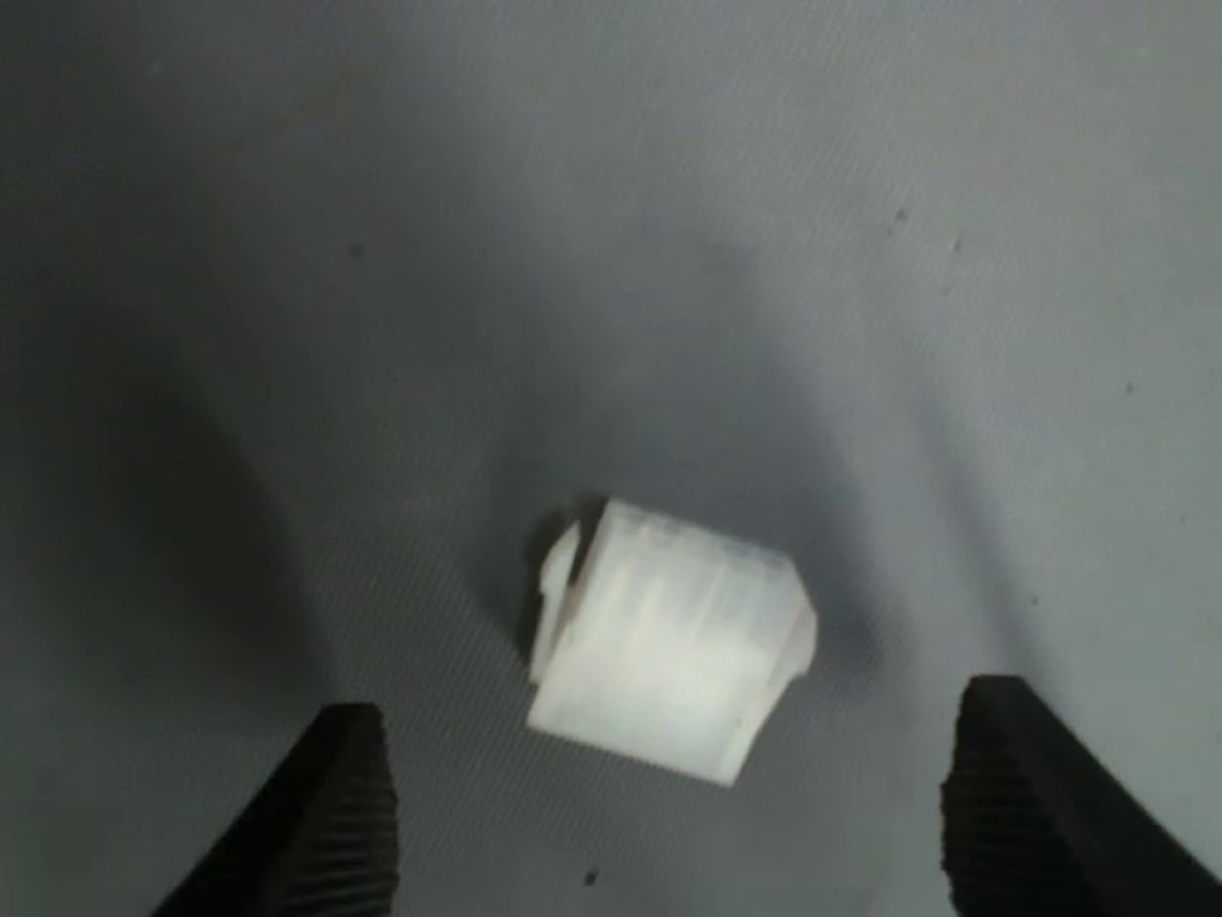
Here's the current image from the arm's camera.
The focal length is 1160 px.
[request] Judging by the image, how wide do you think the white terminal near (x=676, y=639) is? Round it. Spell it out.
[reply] Three centimetres.
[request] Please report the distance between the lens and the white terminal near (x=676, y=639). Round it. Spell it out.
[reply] Thirteen centimetres.
